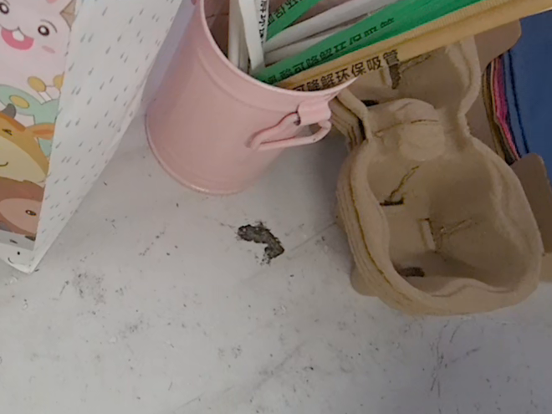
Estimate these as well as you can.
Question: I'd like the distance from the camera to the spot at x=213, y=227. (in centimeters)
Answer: ~38.7 cm

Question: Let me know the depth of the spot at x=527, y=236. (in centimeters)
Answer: ~40.6 cm

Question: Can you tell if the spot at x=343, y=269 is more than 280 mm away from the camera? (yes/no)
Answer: yes

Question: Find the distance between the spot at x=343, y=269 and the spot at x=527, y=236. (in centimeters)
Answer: ~9.9 cm

